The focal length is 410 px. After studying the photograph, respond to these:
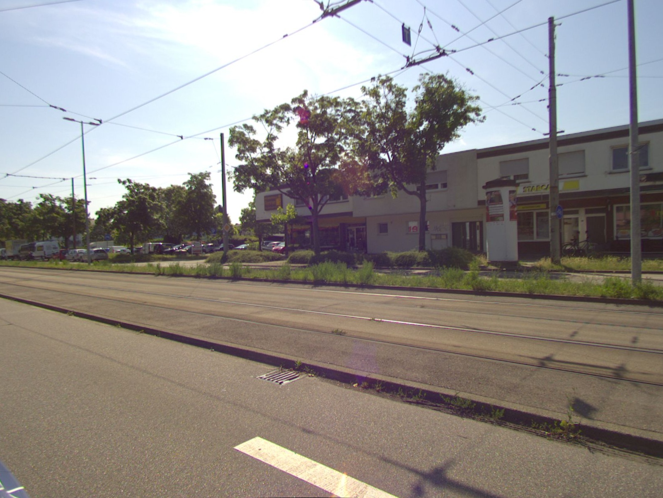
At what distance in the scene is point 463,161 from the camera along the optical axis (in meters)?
28.3

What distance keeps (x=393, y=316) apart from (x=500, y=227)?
558 inches

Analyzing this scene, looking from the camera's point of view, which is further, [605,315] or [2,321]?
[2,321]

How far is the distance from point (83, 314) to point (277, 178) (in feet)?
63.1

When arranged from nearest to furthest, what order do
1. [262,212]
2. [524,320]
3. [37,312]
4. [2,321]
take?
[524,320], [2,321], [37,312], [262,212]

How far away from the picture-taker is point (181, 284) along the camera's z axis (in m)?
16.4

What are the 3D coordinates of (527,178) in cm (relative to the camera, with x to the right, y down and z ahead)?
(1219, -426, 2649)

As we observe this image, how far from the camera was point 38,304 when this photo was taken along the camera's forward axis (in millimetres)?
11319

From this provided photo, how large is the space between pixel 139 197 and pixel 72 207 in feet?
68.4

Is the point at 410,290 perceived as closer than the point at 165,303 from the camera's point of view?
No

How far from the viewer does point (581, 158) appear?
2434cm

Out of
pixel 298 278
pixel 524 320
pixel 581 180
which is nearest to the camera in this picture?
pixel 524 320

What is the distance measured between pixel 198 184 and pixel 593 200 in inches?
1516

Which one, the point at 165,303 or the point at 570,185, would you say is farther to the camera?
the point at 570,185

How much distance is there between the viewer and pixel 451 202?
94.7ft

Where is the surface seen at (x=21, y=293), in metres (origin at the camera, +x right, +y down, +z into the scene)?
(-11.43, 1.59, 14.68)

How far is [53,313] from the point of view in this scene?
10.3 metres

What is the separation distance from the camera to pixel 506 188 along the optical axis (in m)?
20.2

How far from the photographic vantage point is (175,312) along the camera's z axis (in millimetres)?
9372

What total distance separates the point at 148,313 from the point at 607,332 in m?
8.88

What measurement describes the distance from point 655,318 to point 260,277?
39.6 feet

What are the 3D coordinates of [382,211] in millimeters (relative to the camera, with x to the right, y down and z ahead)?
(3926, -2793, 32181)

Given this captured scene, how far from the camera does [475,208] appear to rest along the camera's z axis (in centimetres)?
2881
